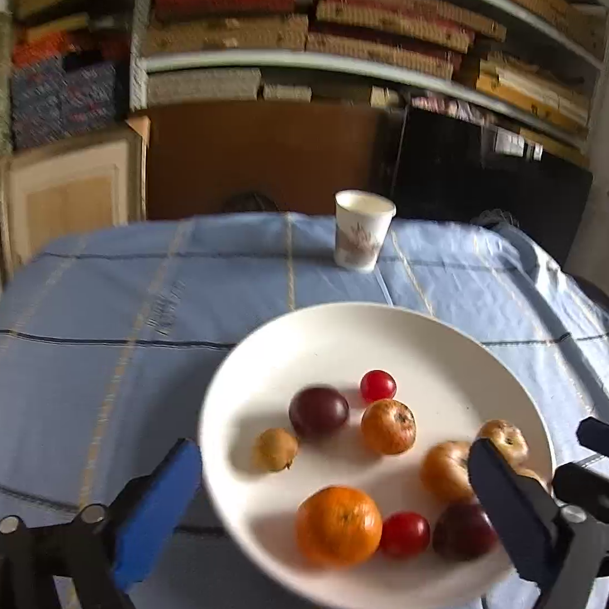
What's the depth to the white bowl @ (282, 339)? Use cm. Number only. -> 27.6
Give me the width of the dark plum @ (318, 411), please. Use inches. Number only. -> 1.6
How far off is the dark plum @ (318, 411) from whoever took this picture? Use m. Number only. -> 0.221
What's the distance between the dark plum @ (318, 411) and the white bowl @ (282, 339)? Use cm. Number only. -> 8.0
